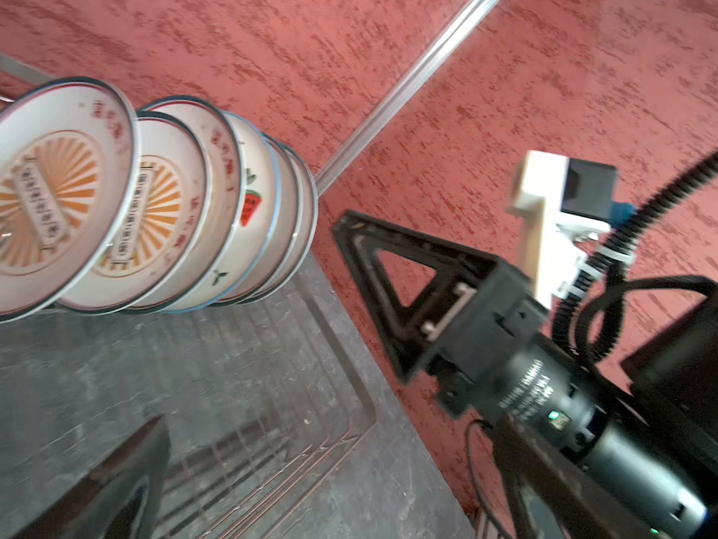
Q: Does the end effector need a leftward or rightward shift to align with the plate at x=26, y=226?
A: left
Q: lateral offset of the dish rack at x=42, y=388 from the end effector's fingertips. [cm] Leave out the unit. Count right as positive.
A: -22.0
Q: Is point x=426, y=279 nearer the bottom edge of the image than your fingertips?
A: no
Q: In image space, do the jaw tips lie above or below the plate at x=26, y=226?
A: below
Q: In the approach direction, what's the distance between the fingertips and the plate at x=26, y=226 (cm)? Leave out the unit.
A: 16.5
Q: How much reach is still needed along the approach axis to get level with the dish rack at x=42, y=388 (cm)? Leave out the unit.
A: 12.0
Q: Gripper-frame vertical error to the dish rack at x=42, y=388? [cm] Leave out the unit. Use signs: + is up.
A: -11.6
